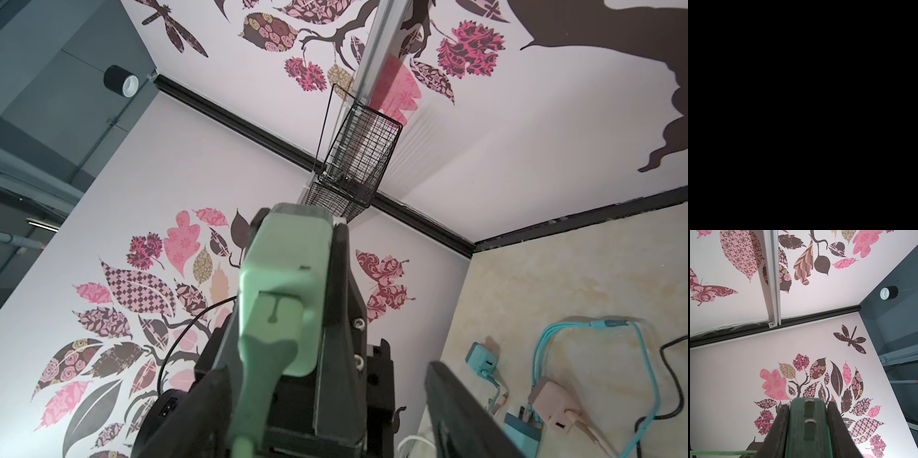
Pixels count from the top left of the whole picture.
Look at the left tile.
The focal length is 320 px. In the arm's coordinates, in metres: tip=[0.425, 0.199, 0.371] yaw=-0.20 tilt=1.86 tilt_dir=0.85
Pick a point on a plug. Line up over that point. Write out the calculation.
Plug: at (287, 283)
Spot straight below the gripper: (322, 381)
Offset right in the image ≈ 0.018 m, ignoring height (the point only appears left of the landing spot because of the viewpoint)
Offset up in the image ≈ -0.005 m, ignoring height (the point only appears above the landing spot because of the viewpoint)
Image right, in the arm's axes = (cos(yaw), sin(yaw)) = (cos(-0.20), sin(-0.20)) = (0.980, -0.199)
Image up, in the arm's axes = (-sin(yaw), cos(yaw)) = (0.199, 0.980)
Move = offset right · image right + offset up · image up = 0.018 · (0.980, -0.199) + (-0.005) · (0.199, 0.980) = (0.017, -0.008) m
Goal = tip + move = (0.425, 0.199) + (0.017, -0.008) = (0.442, 0.191) m
Distance to move = √(0.017² + (-0.008)²) = 0.019 m
Lined up before moving (within 0.02 m)? 0.019 < 0.02, so yes
